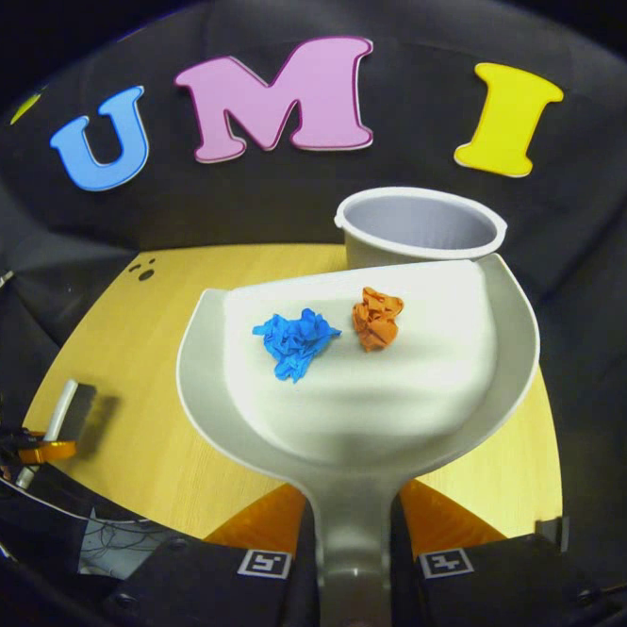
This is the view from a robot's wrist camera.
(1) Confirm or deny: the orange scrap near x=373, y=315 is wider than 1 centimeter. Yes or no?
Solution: yes
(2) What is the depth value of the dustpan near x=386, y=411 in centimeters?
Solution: roughly 15.5 centimeters
